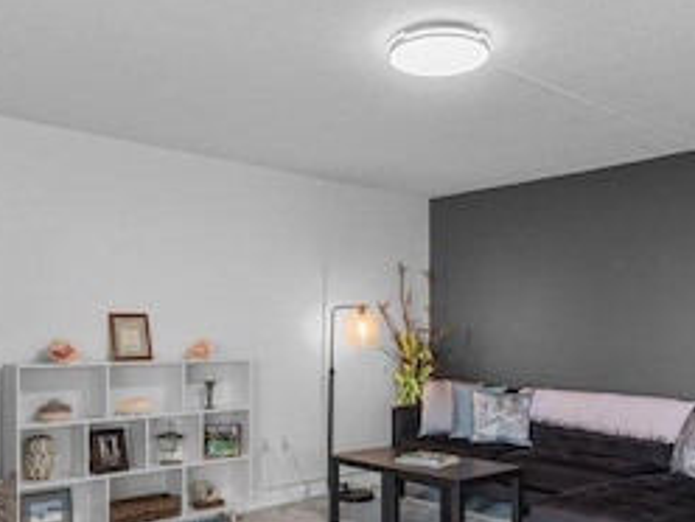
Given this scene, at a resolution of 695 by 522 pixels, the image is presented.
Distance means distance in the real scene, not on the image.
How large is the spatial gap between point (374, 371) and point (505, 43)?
12.0 feet

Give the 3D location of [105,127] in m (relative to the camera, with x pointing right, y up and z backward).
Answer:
(-1.44, 0.77, -4.72)

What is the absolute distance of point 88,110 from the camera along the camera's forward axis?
4.37m

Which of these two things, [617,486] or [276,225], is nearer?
[617,486]

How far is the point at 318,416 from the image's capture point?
234 inches

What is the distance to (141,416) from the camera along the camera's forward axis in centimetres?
466

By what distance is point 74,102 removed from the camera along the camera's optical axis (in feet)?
13.8

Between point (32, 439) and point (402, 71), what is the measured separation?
114 inches

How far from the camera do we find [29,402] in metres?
4.45

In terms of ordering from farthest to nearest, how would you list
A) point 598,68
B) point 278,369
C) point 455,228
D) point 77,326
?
point 455,228
point 278,369
point 77,326
point 598,68

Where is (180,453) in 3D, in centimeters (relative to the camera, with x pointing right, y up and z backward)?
(-107, -126, -490)

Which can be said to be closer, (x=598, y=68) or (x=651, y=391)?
(x=598, y=68)

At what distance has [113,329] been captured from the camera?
485 cm

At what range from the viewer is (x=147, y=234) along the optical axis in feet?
16.7

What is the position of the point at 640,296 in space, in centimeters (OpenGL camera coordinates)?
(210, -26, -536)

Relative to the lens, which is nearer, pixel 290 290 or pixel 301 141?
pixel 301 141

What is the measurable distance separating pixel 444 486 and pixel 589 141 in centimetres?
239

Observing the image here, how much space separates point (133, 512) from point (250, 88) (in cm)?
262

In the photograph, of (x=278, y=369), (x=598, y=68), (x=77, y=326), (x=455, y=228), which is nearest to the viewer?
(x=598, y=68)

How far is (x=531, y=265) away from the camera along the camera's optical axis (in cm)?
610

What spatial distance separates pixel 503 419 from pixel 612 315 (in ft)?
3.67

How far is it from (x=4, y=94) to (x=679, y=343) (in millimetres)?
4387

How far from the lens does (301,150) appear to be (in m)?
5.18
